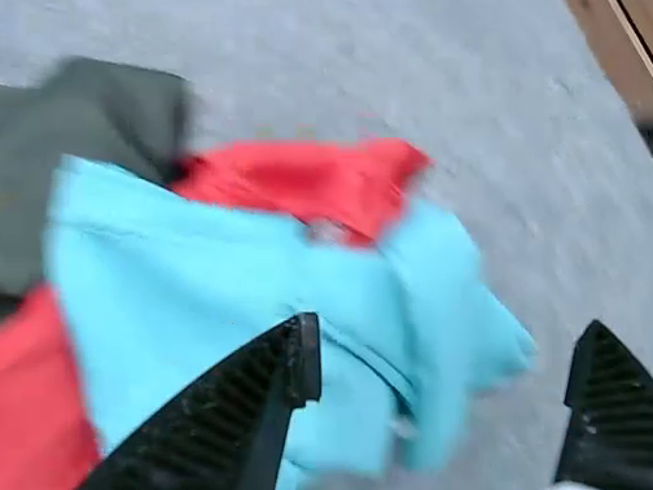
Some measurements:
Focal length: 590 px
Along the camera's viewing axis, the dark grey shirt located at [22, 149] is 0.224 metres out.
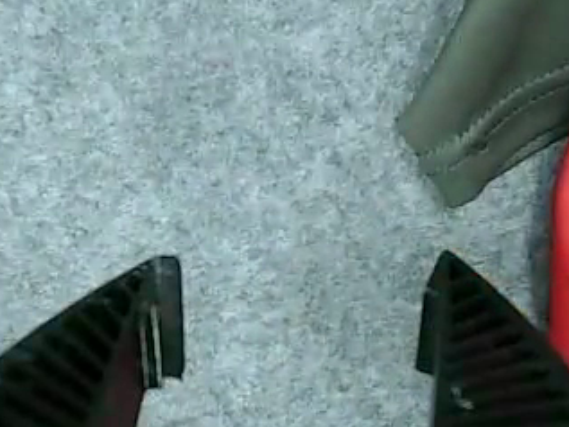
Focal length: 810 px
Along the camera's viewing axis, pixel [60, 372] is 0.104 metres out.
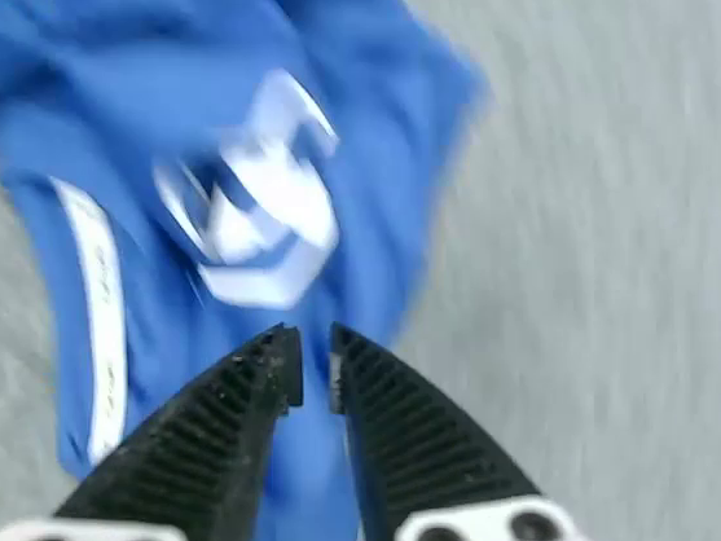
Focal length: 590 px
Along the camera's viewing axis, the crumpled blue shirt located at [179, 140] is 0.211 metres out.
